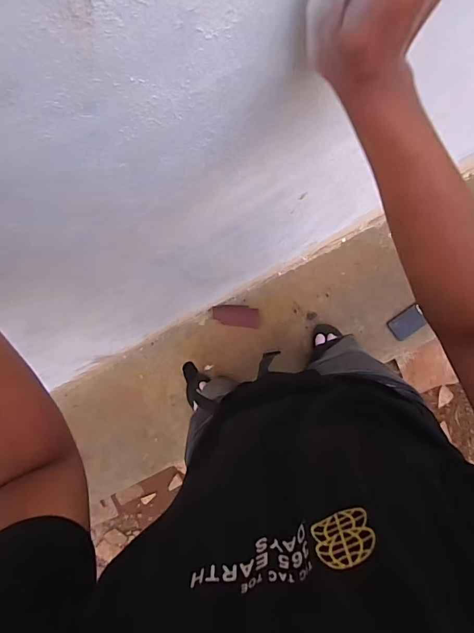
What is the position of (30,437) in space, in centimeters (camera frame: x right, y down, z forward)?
(-19.8, 11.6, 40.1)

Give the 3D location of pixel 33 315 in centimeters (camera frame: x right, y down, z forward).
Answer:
(-30.5, -0.2, 62.3)

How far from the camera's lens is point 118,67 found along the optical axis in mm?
254

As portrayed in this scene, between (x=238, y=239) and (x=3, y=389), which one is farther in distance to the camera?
(x=238, y=239)

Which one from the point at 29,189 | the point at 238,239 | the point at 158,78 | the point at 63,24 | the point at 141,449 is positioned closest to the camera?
the point at 63,24

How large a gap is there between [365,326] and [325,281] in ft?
0.722

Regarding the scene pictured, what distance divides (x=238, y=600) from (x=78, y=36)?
36.03 inches

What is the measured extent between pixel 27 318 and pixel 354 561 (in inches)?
22.20

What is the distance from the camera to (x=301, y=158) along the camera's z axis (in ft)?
1.860

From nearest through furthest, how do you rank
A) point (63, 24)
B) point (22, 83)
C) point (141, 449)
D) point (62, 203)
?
1. point (63, 24)
2. point (22, 83)
3. point (62, 203)
4. point (141, 449)

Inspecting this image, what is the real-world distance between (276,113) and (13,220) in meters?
0.261

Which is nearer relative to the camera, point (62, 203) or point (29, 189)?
point (29, 189)

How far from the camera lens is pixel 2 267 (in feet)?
1.367

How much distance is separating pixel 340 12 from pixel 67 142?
0.200 m

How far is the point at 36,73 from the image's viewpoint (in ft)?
0.759

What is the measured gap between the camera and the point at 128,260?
62.1 cm

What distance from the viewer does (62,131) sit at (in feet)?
0.936

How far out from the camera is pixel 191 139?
37.7cm

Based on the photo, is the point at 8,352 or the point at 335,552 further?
the point at 8,352

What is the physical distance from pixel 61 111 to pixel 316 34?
176 millimetres

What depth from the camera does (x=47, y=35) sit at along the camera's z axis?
0.211 meters

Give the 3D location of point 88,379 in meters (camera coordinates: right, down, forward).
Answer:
(-0.592, 0.250, 1.660)

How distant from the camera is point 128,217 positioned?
1.577 feet
